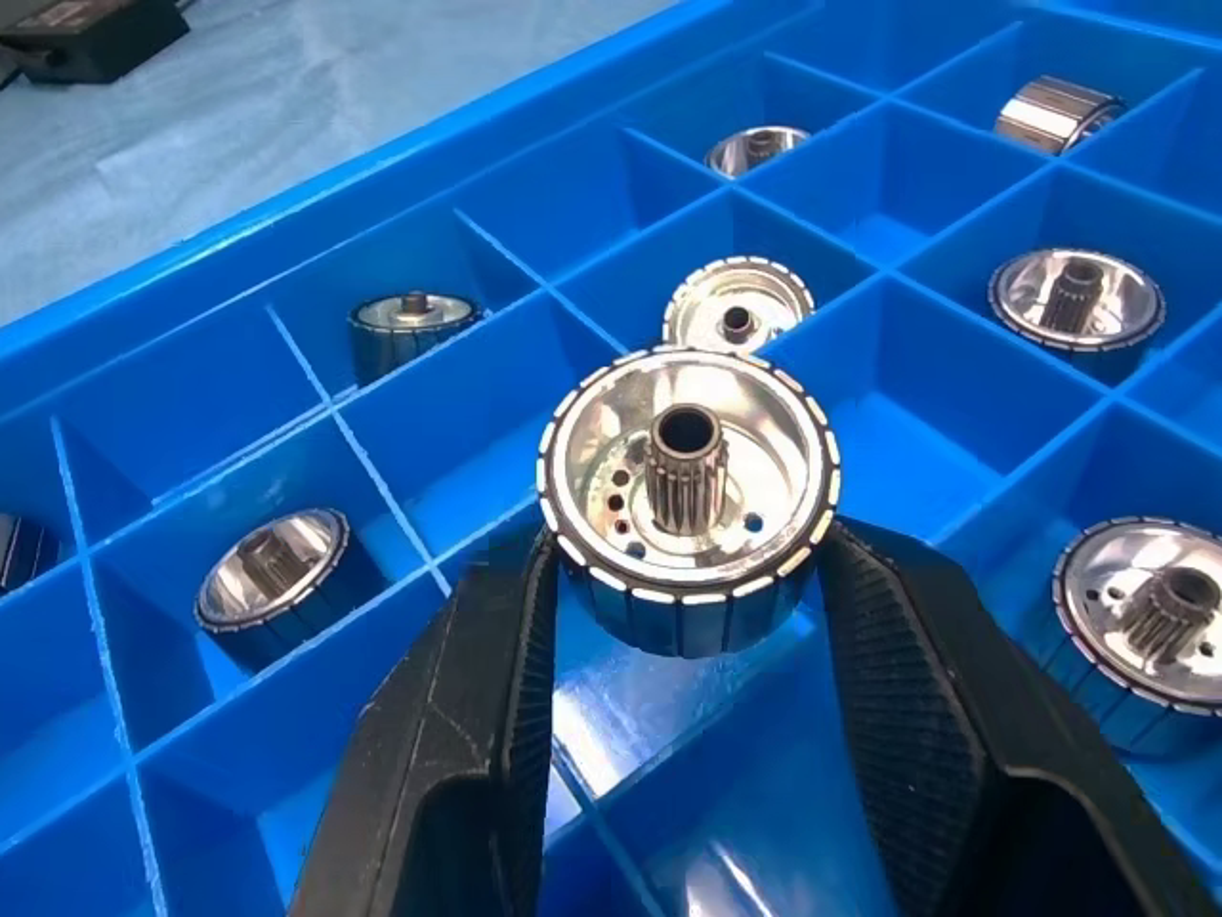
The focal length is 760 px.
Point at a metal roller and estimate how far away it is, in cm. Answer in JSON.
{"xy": [686, 503], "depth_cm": 9.0}
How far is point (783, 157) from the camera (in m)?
0.20
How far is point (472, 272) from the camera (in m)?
0.21
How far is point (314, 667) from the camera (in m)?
0.13
